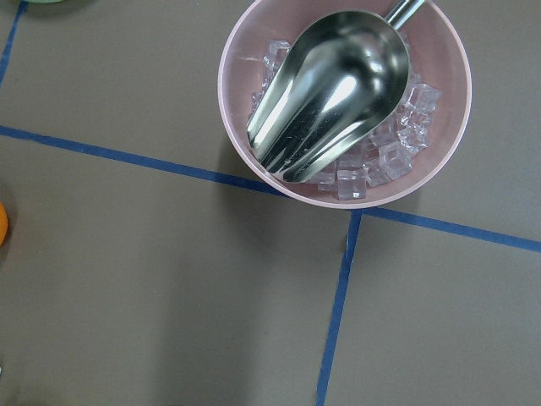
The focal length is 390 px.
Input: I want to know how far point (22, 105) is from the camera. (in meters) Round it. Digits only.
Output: 0.41
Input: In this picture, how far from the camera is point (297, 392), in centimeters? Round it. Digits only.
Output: 37
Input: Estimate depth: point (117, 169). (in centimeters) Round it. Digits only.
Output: 40
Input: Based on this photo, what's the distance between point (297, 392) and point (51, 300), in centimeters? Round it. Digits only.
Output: 26
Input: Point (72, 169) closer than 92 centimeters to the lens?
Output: Yes.
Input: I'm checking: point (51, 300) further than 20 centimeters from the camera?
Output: Yes.
